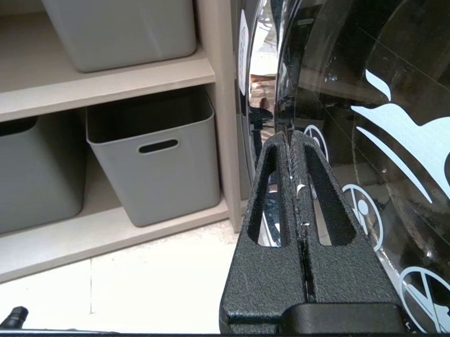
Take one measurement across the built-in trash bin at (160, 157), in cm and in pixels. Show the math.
True size ≈ 23.1 cm
Edge pixels: (103, 168), (215, 147)
Size in pixels = √((215 - 103)² + (168 - 147)²) = 114 px
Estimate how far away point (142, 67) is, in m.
0.625
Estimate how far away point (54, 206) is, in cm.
80.5
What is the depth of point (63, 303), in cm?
73.8
